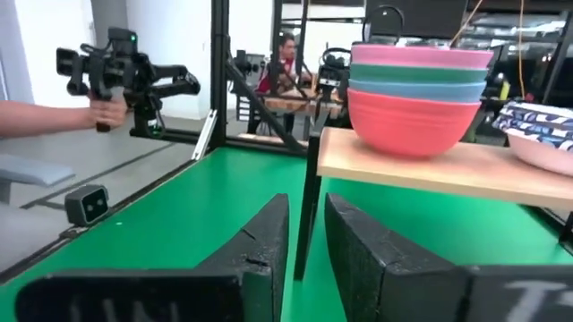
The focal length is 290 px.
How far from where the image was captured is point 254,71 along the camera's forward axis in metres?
3.07

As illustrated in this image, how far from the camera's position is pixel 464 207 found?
560 millimetres

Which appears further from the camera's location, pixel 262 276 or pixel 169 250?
pixel 169 250

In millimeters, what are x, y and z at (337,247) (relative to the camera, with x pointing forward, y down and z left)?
(91, 27, -16)

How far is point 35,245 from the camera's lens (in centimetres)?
65.9

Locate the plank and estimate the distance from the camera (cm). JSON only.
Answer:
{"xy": [448, 167], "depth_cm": 31.9}

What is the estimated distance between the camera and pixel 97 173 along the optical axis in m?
2.45

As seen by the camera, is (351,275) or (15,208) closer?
(351,275)

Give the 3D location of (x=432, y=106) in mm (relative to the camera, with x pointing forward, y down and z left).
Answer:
(274, -52, -139)

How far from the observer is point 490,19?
351.6 cm

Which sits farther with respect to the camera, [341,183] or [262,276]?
[341,183]

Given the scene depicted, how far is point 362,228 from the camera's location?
0.255ft

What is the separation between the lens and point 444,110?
27.5 centimetres

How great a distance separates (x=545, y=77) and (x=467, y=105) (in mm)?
4619

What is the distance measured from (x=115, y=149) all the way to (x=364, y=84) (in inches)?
131.66

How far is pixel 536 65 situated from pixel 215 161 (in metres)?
4.52

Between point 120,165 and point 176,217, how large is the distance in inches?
101.69

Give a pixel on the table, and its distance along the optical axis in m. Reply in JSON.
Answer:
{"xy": [242, 197], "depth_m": 0.545}

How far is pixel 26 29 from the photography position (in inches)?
106.77
